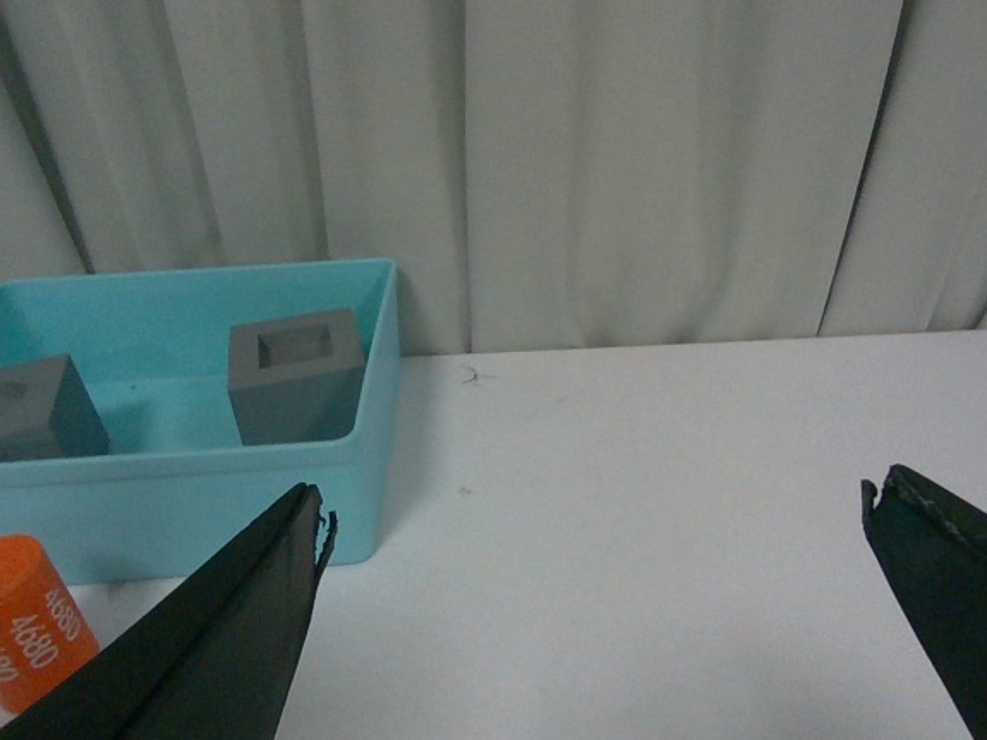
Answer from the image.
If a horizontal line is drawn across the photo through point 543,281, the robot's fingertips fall below it.
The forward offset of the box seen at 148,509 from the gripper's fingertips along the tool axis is 19.8 cm.
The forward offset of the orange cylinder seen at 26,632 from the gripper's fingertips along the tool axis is 12.8 cm.
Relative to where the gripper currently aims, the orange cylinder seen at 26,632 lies 23.6 cm left and 20.9 cm down.
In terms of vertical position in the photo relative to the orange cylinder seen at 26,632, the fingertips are further up.
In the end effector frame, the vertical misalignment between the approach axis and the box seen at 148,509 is 19.8 cm down.
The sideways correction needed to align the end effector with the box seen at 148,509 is 20.9 cm left.
